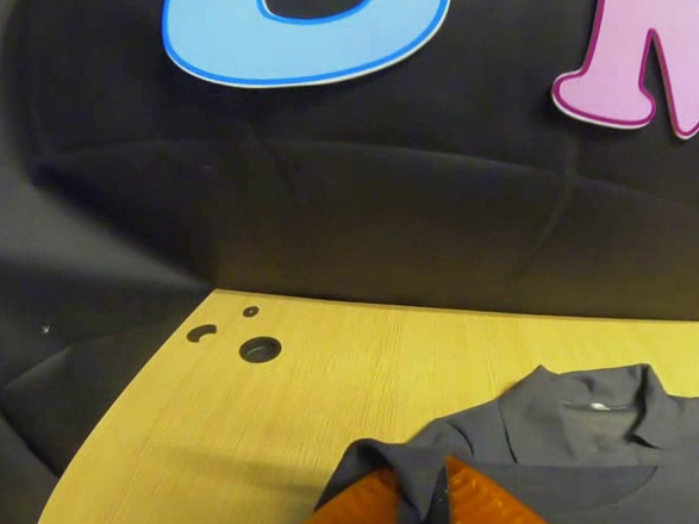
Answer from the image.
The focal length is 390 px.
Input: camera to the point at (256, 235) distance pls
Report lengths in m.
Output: 0.462
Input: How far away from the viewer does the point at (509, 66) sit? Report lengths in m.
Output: 0.292
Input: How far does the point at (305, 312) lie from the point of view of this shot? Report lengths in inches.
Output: 20.4
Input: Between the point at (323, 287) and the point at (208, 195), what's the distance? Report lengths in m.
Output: 0.201
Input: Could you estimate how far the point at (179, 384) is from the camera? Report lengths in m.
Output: 0.386
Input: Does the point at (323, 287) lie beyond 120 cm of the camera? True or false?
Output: False.
